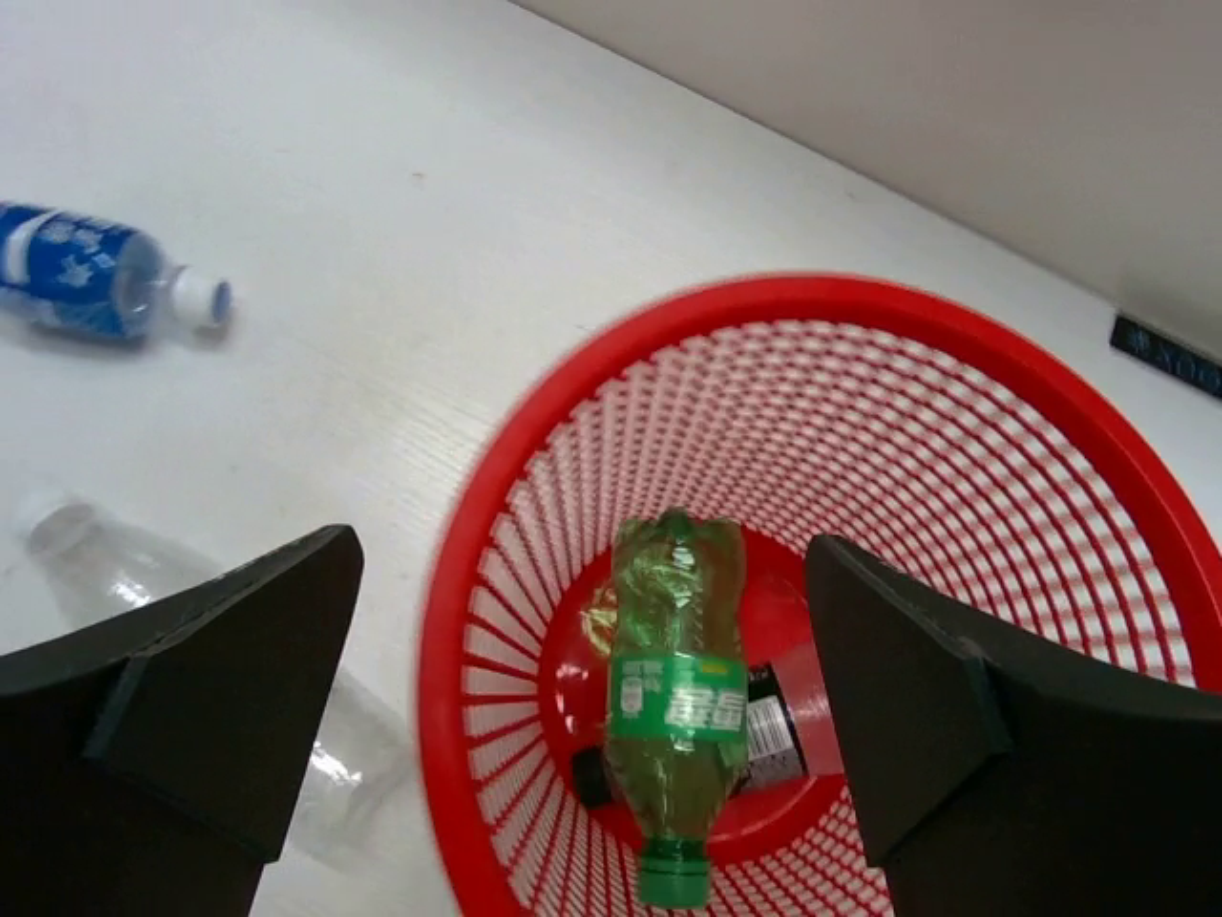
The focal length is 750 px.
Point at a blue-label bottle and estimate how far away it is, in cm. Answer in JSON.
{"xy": [77, 274], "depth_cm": 38.9}
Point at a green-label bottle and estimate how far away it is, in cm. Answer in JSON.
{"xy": [680, 698], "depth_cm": 27.8}
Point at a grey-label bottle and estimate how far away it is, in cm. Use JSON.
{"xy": [774, 723], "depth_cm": 36.7}
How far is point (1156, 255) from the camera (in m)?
0.50
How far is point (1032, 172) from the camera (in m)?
0.49
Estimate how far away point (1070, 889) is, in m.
0.07
